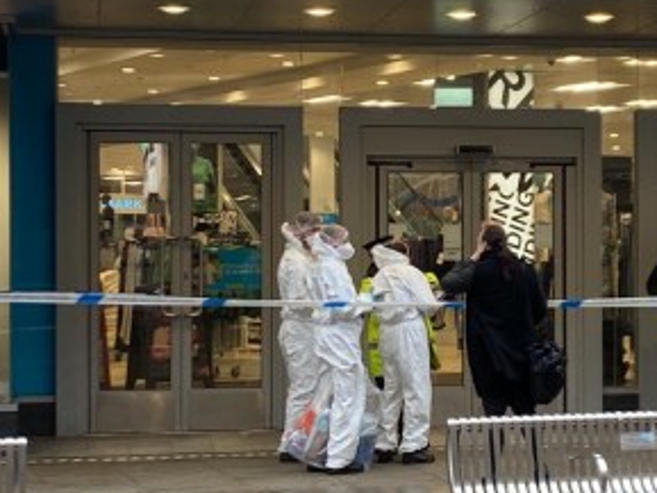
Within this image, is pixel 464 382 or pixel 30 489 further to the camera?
pixel 464 382

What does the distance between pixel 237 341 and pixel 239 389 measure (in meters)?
0.41

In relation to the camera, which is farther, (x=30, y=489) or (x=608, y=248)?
(x=608, y=248)

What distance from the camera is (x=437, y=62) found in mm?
14377

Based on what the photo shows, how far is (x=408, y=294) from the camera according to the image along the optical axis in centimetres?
1190

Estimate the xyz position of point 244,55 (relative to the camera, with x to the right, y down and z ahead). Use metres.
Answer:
(-0.71, -1.61, 14.12)

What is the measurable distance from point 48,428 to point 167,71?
3.13 metres

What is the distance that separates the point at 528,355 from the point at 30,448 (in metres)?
4.24

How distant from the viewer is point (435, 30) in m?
13.6

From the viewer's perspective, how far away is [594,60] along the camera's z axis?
1451cm

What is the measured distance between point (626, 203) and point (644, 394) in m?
1.70

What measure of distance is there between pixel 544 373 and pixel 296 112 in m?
3.83

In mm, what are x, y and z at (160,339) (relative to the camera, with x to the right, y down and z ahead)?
(-1426, 793, 14238)

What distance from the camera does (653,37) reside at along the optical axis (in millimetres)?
14193

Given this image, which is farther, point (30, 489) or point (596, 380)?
point (596, 380)

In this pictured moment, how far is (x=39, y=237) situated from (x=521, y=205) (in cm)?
413

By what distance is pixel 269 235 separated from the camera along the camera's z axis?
1419 centimetres

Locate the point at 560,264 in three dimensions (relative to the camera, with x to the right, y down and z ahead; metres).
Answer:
(2.04, 0.16, 14.55)

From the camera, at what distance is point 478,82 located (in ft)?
47.3

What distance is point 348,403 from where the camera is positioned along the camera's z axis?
38.2 feet

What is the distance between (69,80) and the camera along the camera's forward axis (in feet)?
45.9
